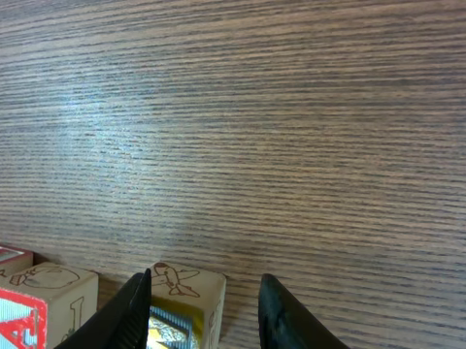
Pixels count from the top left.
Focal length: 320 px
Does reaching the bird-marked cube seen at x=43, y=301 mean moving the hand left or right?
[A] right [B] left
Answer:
B
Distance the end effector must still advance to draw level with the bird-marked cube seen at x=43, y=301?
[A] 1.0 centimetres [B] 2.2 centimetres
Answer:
A
